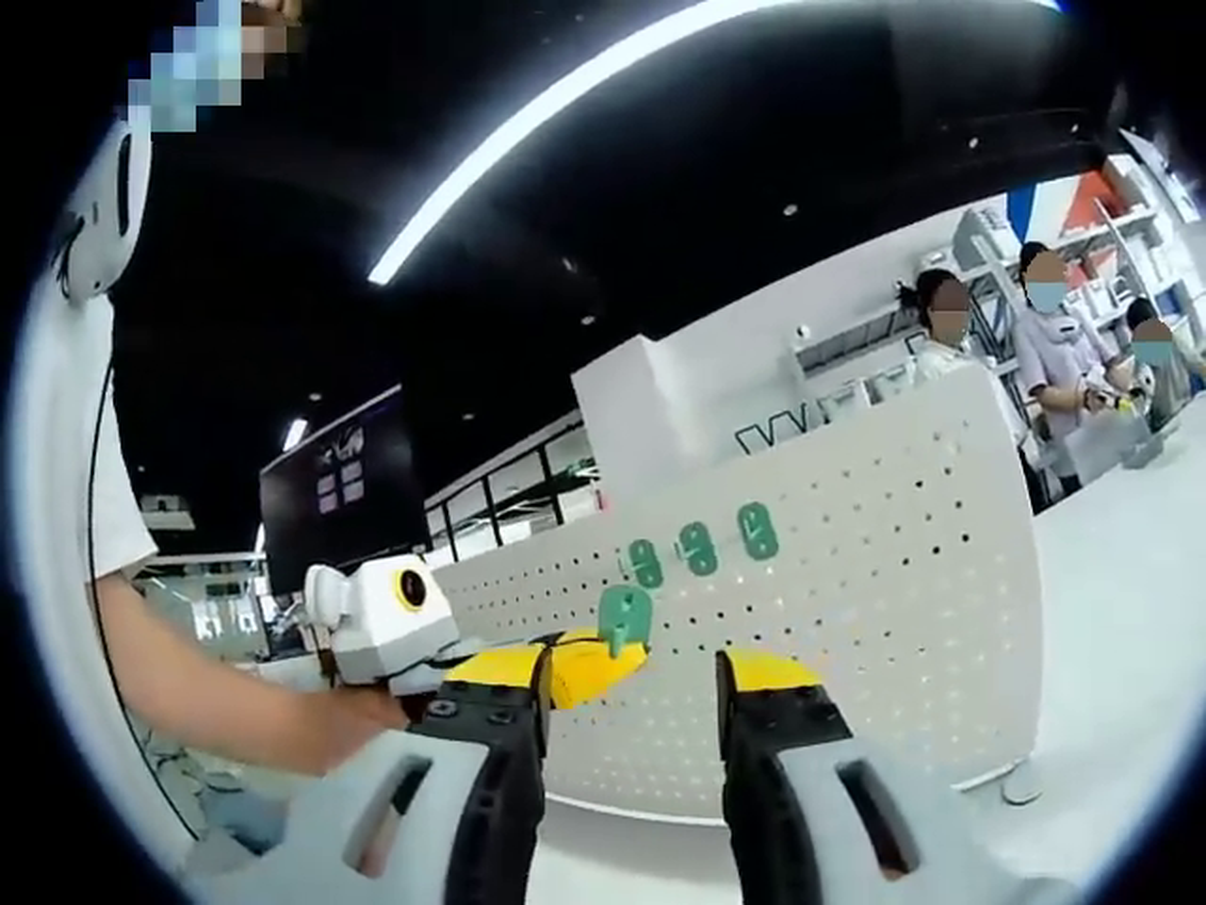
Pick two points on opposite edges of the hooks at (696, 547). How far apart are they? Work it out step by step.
True size ≈ 4.6 cm
Edges: (687, 524), (707, 575)
Apparent size = √((707 - 687)² + (575 - 524)²) = 55 px
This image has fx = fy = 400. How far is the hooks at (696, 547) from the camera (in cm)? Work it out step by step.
Depth = focal length × true size / apparent size = 400 × 4.6 / 55 = 33.5 cm
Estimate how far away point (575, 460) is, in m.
4.132
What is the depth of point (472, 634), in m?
0.473
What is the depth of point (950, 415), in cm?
21.6
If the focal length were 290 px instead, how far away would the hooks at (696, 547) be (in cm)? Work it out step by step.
Depth = focal length × true size / apparent size = 290 × 4.6 / 55 = 24.3 cm
